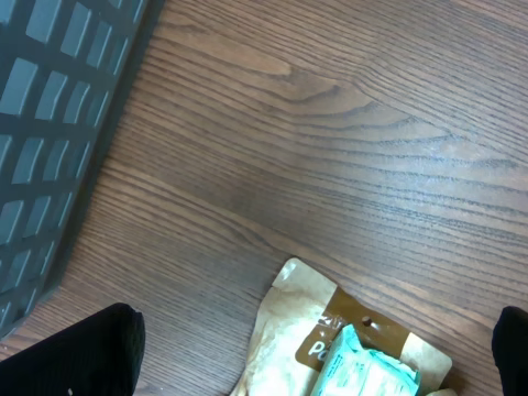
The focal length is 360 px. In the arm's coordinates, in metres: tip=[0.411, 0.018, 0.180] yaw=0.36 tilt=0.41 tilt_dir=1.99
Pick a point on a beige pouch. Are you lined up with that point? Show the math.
Beige pouch: at (309, 308)
Going straight down, the gripper lands at: (314, 231)
Error right in the image ≈ -0.003 m
Error up in the image ≈ -0.056 m
Image right, in the arm's axes = (cos(yaw), sin(yaw)) = (cos(0.36), sin(0.36)) = (0.936, 0.352)
Image up, in the arm's axes = (-sin(yaw), cos(yaw)) = (-0.352, 0.936)
Move = error right × image right + error up × image up = -0.003 × (0.936, 0.352) + (-0.056) × (-0.352, 0.936) = (0.017, -0.053) m
Target = tip + move = (0.411, 0.018) + (0.017, -0.053) = (0.428, -0.035) m
Length of the move = √(0.017² + (-0.053)²) = 0.056 m
Lined up (within 0.02 m)? 0.056 ≥ 0.02, so no
